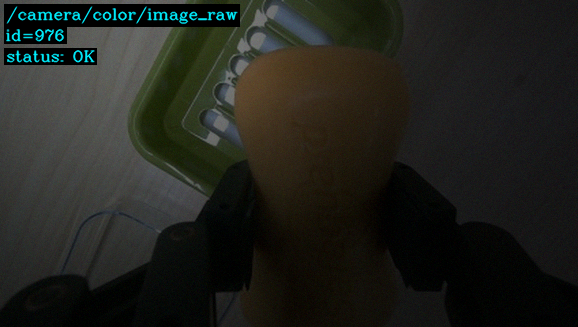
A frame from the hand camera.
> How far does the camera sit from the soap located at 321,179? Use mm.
77 millimetres
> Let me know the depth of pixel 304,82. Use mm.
73 millimetres
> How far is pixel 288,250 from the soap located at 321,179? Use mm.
22 millimetres
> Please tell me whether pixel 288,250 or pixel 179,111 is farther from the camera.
pixel 179,111
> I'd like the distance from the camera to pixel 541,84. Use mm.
171 millimetres
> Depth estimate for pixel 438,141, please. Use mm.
178 millimetres
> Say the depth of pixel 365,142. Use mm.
76 millimetres
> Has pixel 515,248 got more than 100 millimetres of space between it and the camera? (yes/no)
no
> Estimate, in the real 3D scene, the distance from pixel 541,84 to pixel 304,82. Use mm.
176 millimetres
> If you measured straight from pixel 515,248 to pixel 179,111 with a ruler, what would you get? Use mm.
153 millimetres
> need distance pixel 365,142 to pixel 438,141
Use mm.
125 millimetres
